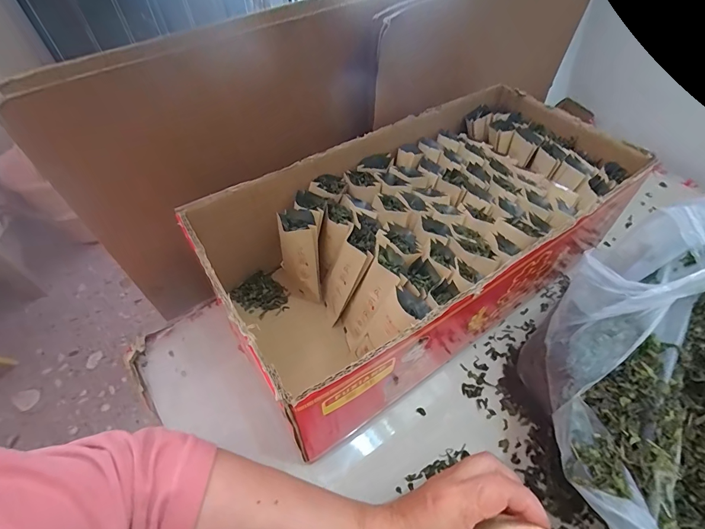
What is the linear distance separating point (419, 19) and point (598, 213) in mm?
293

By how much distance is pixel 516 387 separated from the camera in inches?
14.91

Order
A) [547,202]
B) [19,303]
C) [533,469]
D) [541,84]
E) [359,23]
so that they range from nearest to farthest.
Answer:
[533,469]
[359,23]
[547,202]
[541,84]
[19,303]

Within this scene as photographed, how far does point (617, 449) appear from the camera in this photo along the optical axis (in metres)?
0.26

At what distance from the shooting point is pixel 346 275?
359mm

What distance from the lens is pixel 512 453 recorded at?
34.4cm

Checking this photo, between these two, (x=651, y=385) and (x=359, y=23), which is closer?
(x=651, y=385)

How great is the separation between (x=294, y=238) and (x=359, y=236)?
0.06 m

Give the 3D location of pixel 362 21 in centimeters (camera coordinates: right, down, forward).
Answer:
(1.0, -24.2, 37.2)

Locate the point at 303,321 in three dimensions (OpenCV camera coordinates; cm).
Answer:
(-5.5, 6.3, 41.3)

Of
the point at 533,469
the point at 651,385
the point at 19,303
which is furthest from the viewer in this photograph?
the point at 19,303

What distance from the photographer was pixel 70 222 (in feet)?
4.42

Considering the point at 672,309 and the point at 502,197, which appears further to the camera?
the point at 502,197

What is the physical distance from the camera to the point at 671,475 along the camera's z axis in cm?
24.7

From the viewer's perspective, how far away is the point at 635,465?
0.26 meters

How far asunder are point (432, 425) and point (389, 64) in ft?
1.28

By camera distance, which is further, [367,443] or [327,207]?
[327,207]

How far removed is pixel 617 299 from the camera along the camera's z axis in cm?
30.5

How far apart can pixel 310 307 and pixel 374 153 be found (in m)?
0.20

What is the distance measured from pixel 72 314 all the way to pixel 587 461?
1407 mm

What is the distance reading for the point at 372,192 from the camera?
16.39 inches

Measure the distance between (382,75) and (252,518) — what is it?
437mm

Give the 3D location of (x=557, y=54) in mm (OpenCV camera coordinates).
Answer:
(358, -367, 654)
